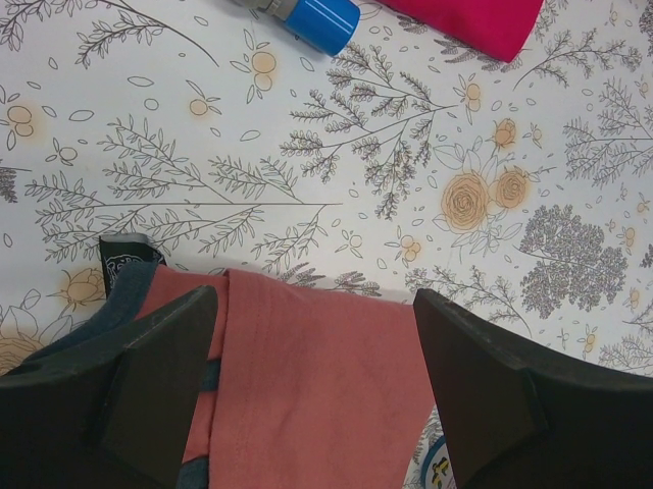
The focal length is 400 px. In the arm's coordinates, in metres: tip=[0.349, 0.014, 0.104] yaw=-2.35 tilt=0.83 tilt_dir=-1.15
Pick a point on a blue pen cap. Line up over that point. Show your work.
Blue pen cap: pixel (320, 20)
Going straight down, the gripper lands at: (261, 262)
Offset right in the picture ~ 0.024 m
Offset up in the picture ~ 0.124 m
Picture right, in the arm's axes = (cos(yaw), sin(yaw)) = (cos(-2.35), sin(-2.35)) = (-0.703, -0.711)
Picture up, in the arm's axes = (-sin(yaw), cos(yaw)) = (0.711, -0.703)
Move = offset right * picture right + offset up * picture up = 0.024 * (-0.703, -0.711) + 0.124 * (0.711, -0.703) = (0.071, -0.104) m
Target = tip + move = (0.349, 0.014) + (0.071, -0.104) = (0.420, -0.090) m
Distance to move = sqrt(0.071**2 + (-0.104)**2) = 0.126 m
Already lined up (within 0.02 m)? 0.126 >= 0.02, so no
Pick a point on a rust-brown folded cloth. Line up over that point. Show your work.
Rust-brown folded cloth: pixel (316, 377)
Going straight down, the gripper lands at: (261, 262)
Offset right in the picture ~ 0.026 m
Offset up in the picture ~ -0.064 m
Picture right, in the arm's axes = (cos(yaw), sin(yaw)) = (cos(-2.35), sin(-2.35)) = (-0.703, -0.711)
Picture up, in the arm's axes = (-sin(yaw), cos(yaw)) = (0.711, -0.703)
Move = offset right * picture right + offset up * picture up = 0.026 * (-0.703, -0.711) + (-0.064) * (0.711, -0.703) = (-0.064, 0.027) m
Target = tip + move = (0.349, 0.014) + (-0.064, 0.027) = (0.285, 0.041) m
Distance to move = sqrt((-0.064)**2 + 0.027**2) = 0.069 m
Already lined up (within 0.02 m)? 0.069 >= 0.02, so no
